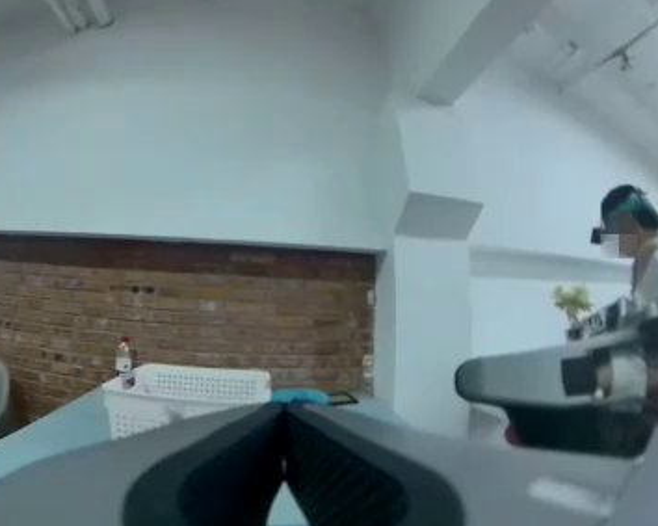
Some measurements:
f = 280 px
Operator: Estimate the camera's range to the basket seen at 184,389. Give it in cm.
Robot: 67.6 centimetres.
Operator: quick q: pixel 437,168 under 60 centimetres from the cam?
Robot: Nope.
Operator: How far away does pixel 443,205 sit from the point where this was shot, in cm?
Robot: 122.7 centimetres.
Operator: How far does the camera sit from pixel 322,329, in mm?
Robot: 1303 millimetres.
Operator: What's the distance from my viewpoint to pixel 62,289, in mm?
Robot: 955 millimetres.
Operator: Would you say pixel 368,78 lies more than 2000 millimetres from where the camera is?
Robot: Nope.
